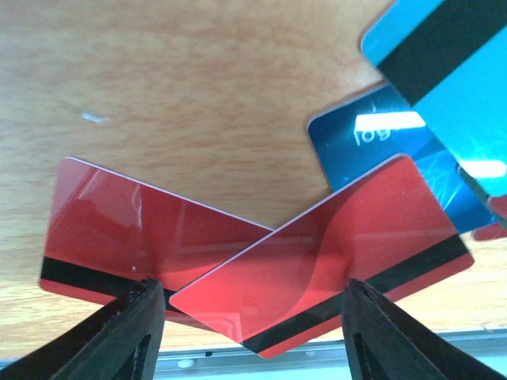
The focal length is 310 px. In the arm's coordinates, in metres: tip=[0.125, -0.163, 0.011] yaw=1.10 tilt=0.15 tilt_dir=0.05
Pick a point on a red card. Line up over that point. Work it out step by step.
Red card: at (383, 231)
Spot straight below the gripper: (251, 283)
Gap right in the image ~ 0.037 m
Gap up in the image ~ 0.021 m
Image right, in the arm's axes = (cos(yaw), sin(yaw)) = (cos(1.10), sin(1.10)) = (0.454, 0.891)
Image up, in the arm's axes = (-sin(yaw), cos(yaw)) = (-0.891, 0.454)
Move = gap right * image right + gap up * image up = 0.037 * (0.454, 0.891) + 0.021 * (-0.891, 0.454) = (-0.002, 0.043) m
Goal = tip + move = (0.125, -0.163) + (-0.002, 0.043) = (0.123, -0.120) m
Distance to move = sqrt((-0.002)**2 + 0.043**2) = 0.043 m
Lined up to begin with (within 0.02 m)? 0.043 >= 0.02, so no
